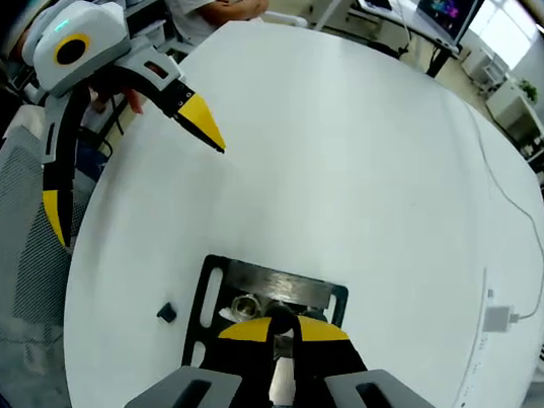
Relative to the camera, the surface at (450, 169) sits at a depth of 25.3 centimeters.
Of the two, the surface at (250, 85) and the surface at (251, 168), the one nearest the camera is the surface at (251, 168).
The direct distance between the surface at (181, 265) and the surface at (251, 168) works out to 12.2 centimeters.
The nearer to the camera, of the surface at (154, 208) and the surface at (279, 391), is the surface at (279, 391).
In the real scene, the surface at (250, 85) and the surface at (154, 208) are separated by 21.0 centimeters, point to point.
The surface at (181, 265) lies at roughly 18.5 centimeters from the camera.
